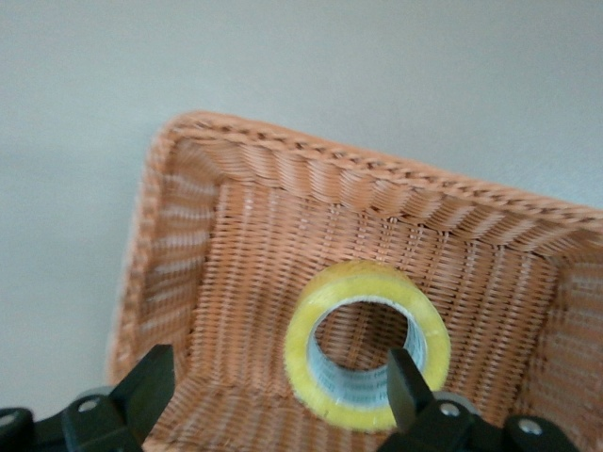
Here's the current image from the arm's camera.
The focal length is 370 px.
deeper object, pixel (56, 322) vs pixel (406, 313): pixel (56, 322)
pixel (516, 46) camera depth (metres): 0.273
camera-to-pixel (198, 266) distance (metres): 0.298
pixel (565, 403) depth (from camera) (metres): 0.261
